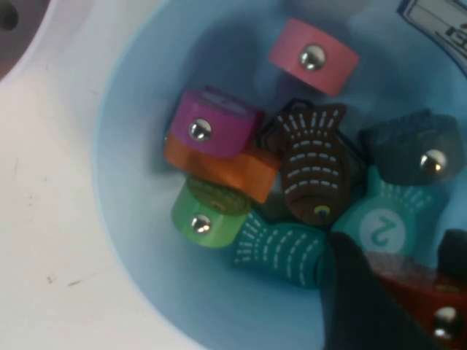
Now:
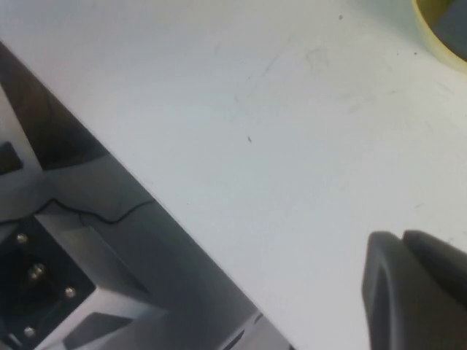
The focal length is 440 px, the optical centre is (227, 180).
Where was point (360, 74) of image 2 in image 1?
out of view
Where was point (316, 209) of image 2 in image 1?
out of view
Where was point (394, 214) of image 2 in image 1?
out of view
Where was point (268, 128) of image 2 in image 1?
out of view
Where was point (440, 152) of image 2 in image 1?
out of view
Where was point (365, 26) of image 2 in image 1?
out of view
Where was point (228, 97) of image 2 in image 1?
out of view
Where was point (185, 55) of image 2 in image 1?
out of view
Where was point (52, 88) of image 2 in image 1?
out of view
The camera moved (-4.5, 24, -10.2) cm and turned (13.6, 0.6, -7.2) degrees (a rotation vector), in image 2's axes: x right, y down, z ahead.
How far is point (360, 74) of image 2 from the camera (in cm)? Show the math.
In image 1: out of view, so can't triangulate
Depth by eye ~ 26.6 cm
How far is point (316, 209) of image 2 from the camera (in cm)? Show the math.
In image 1: out of view, so can't triangulate
Depth by eye ~ 27.0 cm
